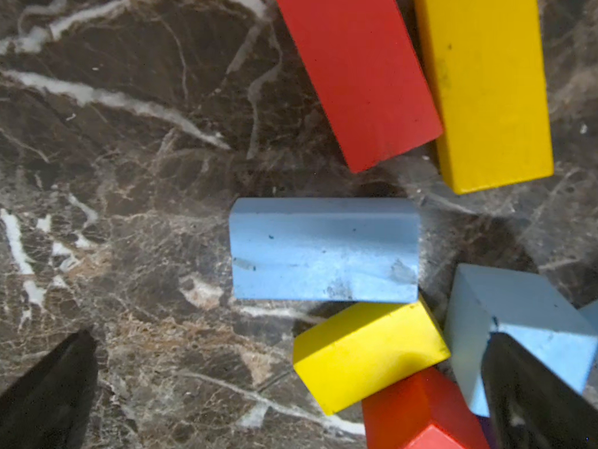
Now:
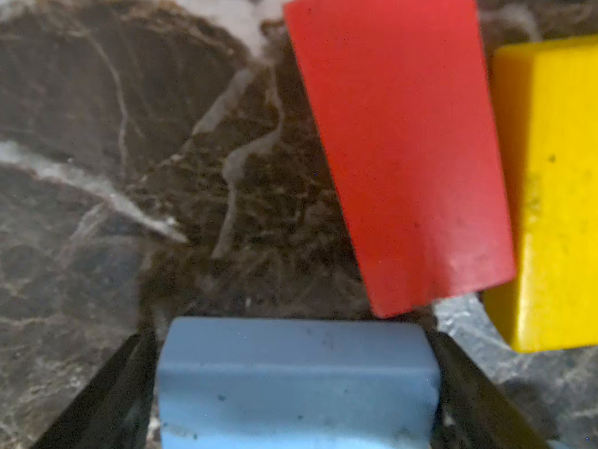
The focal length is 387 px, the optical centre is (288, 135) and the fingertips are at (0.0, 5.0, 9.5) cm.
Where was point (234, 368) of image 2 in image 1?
[278, 215]
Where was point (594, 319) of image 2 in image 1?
[509, 161]
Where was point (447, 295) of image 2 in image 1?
[399, 153]
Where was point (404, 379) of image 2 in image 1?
[393, 221]
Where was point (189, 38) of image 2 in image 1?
[219, 12]
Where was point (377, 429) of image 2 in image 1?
[379, 261]
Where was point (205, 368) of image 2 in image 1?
[260, 215]
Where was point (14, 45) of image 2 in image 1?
[119, 32]
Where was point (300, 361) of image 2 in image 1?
[321, 211]
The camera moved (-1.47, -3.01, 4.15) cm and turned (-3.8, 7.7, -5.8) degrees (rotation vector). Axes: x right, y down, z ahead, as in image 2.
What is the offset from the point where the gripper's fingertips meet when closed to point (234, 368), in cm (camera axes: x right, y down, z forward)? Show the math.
Match in image 1: (278, 215)
Lens distortion: small
Corrected for the turn = (278, 215) rotated by (3.8, -7.7, 5.8) degrees = (219, 185)
Disparity in y = 185 − 368 = -183 px
Pixels from centre = 185 − 135 = 50 px
Depth = (focal length × move down − pixels from centre × move ahead) ÷ disparity = (387 × (-3.01) − 50 × 4.15) ÷ (-183) = (-1164.87 − 207.5) ÷ (-183) = -1372.37 ÷ (-183) = 7.5 cm
Right of the camera ≈ -1.1 cm
Down from the camera ≈ 4.2 cm
From the fingertips = (right, down, depth) − fingertips = (-1.1, 4.2, 7.5) − (0.0, 5.0, 9.5) = (-1.1, -0.8, -2.0) cm
Between the fingers? maybe
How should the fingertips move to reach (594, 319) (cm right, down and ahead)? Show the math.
Match in image 1: (509, 161)
Lens distortion: small
Corrected for the turn = (509, 161) rotated by (3.8, -7.7, 5.8) degrees = (442, 153)
Disparity in y = 153 − 319 = -166 px
Pixels from centre = 153 − 135 = 18 px
Depth = (focal length × move down − pixels from centre × move ahead) ÷ disparity = (387 × (-3.01) − 18 × 4.15) ÷ (-166) = (-1164.87 − 74.7) ÷ (-166) = -1239.57 ÷ (-166) = 7.5 cm
Right of the camera ≈ 6.0 cm
Down from the camera ≈ 3.3 cm
From the fingertips = (right, down, depth) − fingertips = (6.0, 3.3, 7.5) − (0.0, 5.0, 9.5) = (6.0, -1.7, -2.0) cm
Between the fingers? no
